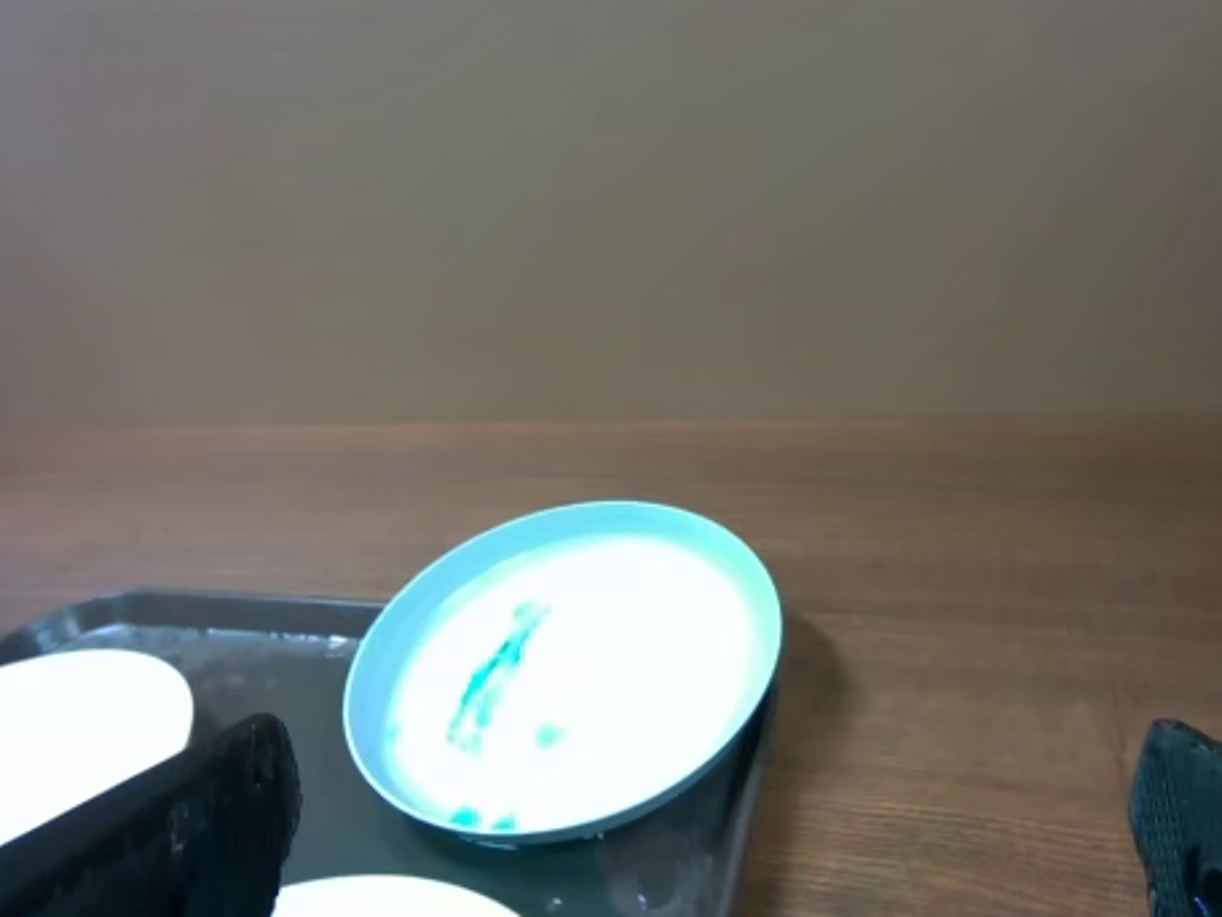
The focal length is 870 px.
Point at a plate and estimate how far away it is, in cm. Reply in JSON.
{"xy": [566, 660], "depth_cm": 38.7}
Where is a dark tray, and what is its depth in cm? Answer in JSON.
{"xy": [261, 647], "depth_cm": 43.8}
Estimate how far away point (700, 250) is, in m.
0.592
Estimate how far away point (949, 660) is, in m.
0.387
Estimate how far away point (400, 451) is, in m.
0.652
